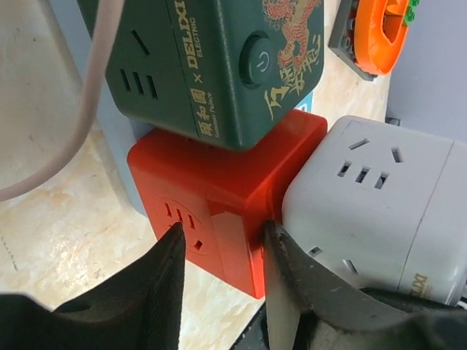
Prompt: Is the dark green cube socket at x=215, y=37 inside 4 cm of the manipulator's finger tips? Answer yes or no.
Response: No

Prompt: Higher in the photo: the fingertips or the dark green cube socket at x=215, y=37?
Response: The dark green cube socket at x=215, y=37

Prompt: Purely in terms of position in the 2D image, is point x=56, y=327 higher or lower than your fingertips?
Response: Lower

